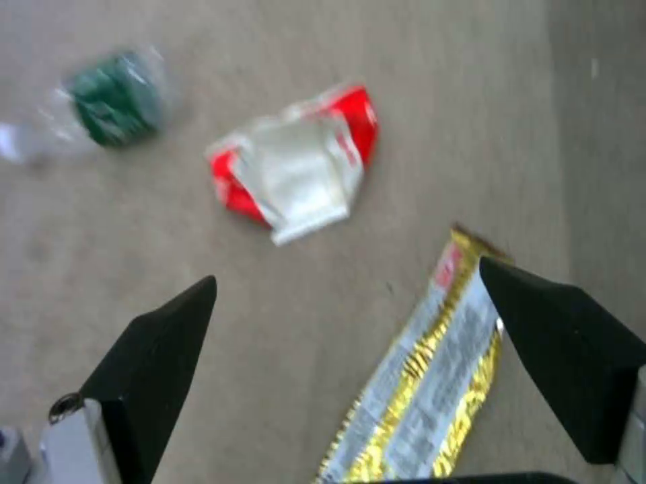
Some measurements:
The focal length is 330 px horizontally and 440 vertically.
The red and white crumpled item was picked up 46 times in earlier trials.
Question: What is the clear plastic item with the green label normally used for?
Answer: Holding a drink

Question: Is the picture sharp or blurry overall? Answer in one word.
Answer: Blurry

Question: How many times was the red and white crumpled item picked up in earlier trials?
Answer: It was picked up 46 times.

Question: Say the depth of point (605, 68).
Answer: 0.324 meters

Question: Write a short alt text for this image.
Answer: A gripper with two black fingers is held above a clear bottle with a green label and two crumpled wrappers.

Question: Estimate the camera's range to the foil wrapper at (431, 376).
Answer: 0.229 meters

